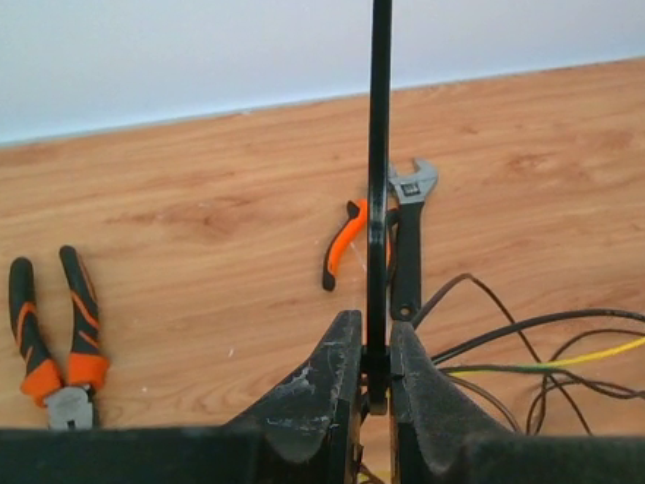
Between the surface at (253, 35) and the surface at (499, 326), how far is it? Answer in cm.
37.9
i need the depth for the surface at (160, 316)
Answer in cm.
45.5
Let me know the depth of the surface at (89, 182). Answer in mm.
561
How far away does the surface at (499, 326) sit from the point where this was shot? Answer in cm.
43.8
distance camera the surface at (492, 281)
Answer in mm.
468
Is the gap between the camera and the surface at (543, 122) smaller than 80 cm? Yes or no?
yes
